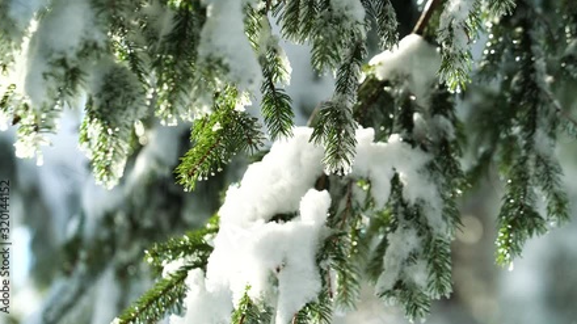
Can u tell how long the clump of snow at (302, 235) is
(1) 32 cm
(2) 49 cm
1
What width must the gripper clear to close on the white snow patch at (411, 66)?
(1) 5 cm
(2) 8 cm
2
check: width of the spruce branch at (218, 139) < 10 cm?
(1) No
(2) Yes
2
